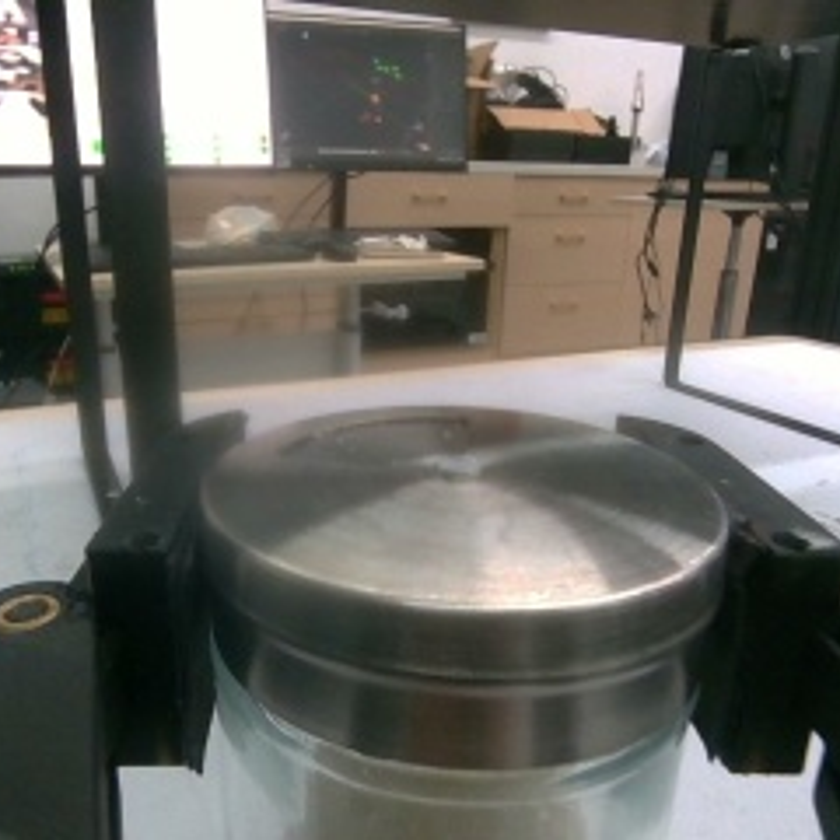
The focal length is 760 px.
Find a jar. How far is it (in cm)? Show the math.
Pixel: (467, 551)
Endpoints: (215, 624), (705, 624)
Size in pixels = 705 - 215 = 490 px
Physical size: about 4.7 cm
Depth = focal length * physical size / size in pixels = 760 * 4.7 / 490 = 7.3 cm
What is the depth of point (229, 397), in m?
0.446
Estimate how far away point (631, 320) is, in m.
3.166
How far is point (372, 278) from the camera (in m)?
1.361
